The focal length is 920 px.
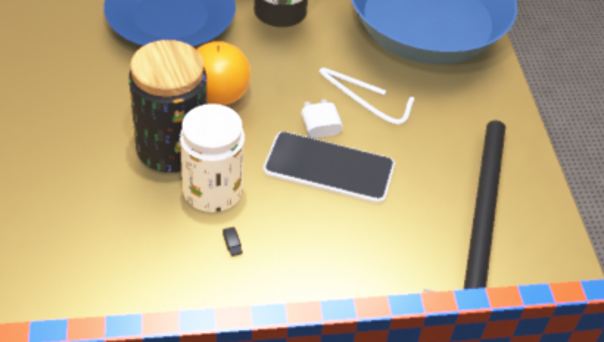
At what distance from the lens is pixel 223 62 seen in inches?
44.27

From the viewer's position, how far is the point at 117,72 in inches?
47.37

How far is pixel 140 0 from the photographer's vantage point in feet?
4.25

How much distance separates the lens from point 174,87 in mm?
994

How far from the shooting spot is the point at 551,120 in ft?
7.61

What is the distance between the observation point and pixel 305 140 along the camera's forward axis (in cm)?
113.5

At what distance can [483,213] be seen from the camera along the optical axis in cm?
105.5

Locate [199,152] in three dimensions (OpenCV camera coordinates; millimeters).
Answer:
(-109, -20, 990)

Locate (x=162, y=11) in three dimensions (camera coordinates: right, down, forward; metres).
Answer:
(-0.193, -0.222, 1.284)

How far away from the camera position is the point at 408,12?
1.32 meters

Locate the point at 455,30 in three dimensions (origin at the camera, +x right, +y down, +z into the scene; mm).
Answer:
(220, -201, 1301)

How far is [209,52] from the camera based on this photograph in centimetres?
113.2
